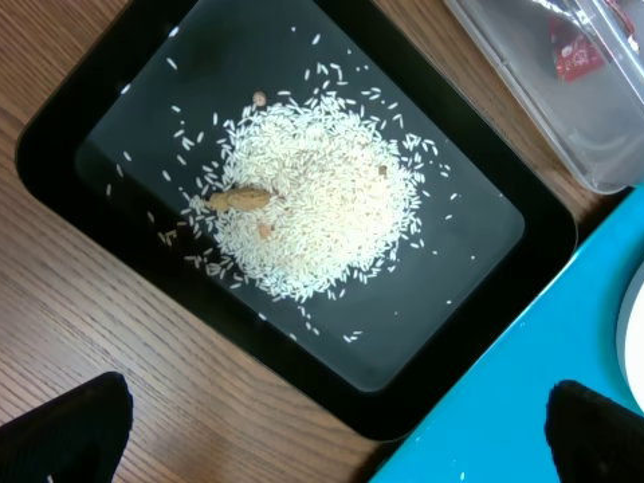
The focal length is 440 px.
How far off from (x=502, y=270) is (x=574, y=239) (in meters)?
0.052

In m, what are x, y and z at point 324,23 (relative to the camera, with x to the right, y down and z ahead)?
(0.001, -0.126, 0.252)

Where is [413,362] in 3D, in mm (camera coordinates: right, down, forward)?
(64, 84, 300)

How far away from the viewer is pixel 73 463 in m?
0.080

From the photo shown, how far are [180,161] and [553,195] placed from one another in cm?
21.8

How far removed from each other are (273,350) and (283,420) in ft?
0.211

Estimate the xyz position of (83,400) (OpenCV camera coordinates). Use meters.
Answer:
(-0.043, 0.029, 0.080)

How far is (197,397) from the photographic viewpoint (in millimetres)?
295

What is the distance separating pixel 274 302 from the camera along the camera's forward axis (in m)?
0.283

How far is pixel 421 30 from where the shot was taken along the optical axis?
26.0cm

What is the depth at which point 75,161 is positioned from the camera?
25.2 centimetres

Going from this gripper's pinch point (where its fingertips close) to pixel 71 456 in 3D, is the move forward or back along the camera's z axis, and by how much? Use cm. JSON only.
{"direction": "back", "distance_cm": 1.7}

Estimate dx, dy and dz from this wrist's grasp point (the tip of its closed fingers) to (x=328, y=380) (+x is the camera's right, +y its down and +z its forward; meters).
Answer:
(0.001, 0.059, 0.197)

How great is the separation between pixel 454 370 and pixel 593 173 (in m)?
0.158

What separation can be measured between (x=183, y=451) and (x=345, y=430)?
11.3cm

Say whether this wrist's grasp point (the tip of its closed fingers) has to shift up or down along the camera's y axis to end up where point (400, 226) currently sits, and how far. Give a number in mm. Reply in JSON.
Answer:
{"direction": "up", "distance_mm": 44}

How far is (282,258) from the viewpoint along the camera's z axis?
275 millimetres

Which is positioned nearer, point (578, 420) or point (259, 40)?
point (578, 420)

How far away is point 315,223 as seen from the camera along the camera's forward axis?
0.892 ft

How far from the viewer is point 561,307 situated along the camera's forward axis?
305mm

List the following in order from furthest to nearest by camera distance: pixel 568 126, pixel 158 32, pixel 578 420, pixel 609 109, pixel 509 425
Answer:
pixel 509 425 > pixel 568 126 > pixel 158 32 > pixel 609 109 > pixel 578 420

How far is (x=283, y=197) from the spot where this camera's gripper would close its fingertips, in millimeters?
184

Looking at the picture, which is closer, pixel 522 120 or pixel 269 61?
pixel 269 61

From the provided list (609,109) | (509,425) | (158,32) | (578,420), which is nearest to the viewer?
(578,420)

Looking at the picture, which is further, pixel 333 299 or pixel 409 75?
pixel 333 299

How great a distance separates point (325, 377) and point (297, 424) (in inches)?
1.77

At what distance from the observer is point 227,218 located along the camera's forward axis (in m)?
0.268
